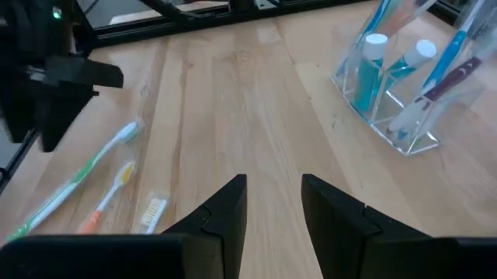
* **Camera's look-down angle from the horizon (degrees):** 47
